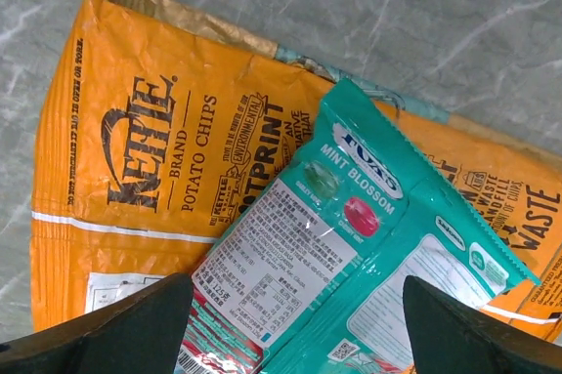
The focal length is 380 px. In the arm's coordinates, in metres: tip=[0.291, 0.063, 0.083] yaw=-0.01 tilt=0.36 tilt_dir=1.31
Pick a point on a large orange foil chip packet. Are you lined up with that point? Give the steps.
Large orange foil chip packet: pixel (168, 126)
Going straight down, the gripper lands at: (311, 260)
Error right in the picture ~ -0.054 m
Error up in the picture ~ 0.054 m
Picture right, in the arm's axes = (cos(yaw), sin(yaw)) = (cos(-0.01), sin(-0.01)) = (1.000, -0.010)
Picture up, in the arm's axes = (-sin(yaw), cos(yaw)) = (0.010, 1.000)
Move = error right * picture right + error up * picture up = -0.054 * (1.000, -0.010) + 0.054 * (0.010, 1.000) = (-0.053, 0.055) m
New position = tip + move = (0.291, 0.063) + (-0.053, 0.055) = (0.238, 0.118) m
Distance to move = sqrt((-0.053)**2 + 0.055**2) = 0.076 m
Lined up (within 0.02 m)? 0.076 >= 0.02, so no
